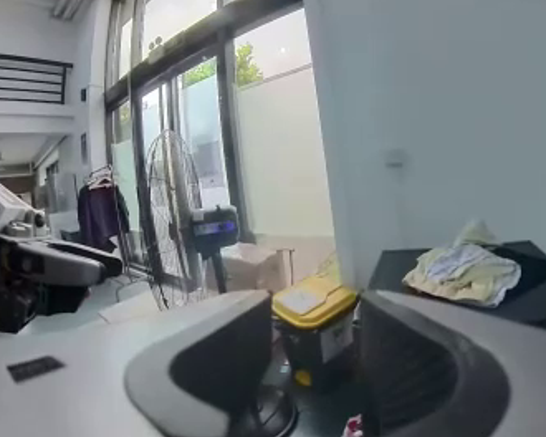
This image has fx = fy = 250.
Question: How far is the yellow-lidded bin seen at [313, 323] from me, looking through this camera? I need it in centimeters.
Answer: The distance between the lens and the yellow-lidded bin seen at [313, 323] is 116.1 centimeters.

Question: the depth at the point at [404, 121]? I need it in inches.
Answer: The point at [404, 121] appears at a camera distance of 40.9 inches.

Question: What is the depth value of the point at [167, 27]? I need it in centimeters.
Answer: The distance from the camera to the point at [167, 27] is 235.2 centimeters.

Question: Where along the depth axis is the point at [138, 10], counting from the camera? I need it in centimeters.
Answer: Seen from the camera, the point at [138, 10] lies at a depth of 260.9 centimeters.

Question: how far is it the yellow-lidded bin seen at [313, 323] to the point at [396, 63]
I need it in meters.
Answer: The 3D distance between the yellow-lidded bin seen at [313, 323] and the point at [396, 63] comes to 1.334 meters.

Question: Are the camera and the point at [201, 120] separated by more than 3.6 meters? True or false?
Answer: false

